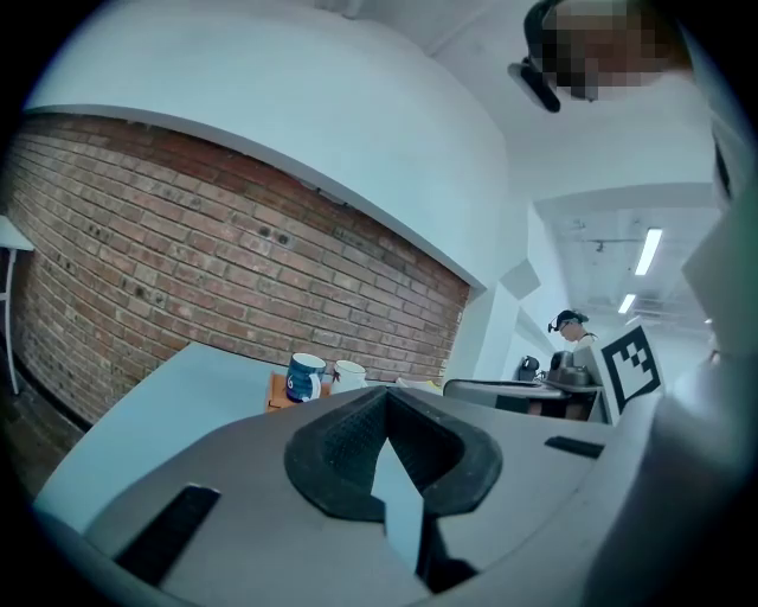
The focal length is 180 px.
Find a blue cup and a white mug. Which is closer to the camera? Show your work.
Blue cup: pixel (306, 370), depth ≈ 31.4 cm
White mug: pixel (348, 374), depth ≈ 36.5 cm
Compare the depths: 31.4 < 36.5
Closer to the camera: blue cup
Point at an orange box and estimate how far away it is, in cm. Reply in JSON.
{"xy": [277, 398], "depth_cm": 29.4}
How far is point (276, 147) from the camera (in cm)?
40.1
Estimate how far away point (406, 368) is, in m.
0.88
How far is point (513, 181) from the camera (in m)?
1.06
